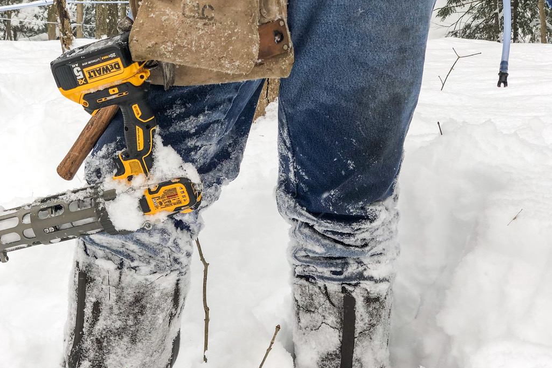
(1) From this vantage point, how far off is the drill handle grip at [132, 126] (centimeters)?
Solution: 74.2 cm.
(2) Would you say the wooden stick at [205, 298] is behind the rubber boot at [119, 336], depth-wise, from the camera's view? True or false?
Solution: True.
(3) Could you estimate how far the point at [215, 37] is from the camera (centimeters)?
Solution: 66.4 cm.
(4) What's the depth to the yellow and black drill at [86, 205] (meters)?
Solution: 0.771 m.
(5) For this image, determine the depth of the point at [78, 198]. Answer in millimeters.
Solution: 783 mm.
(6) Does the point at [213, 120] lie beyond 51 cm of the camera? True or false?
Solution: True.
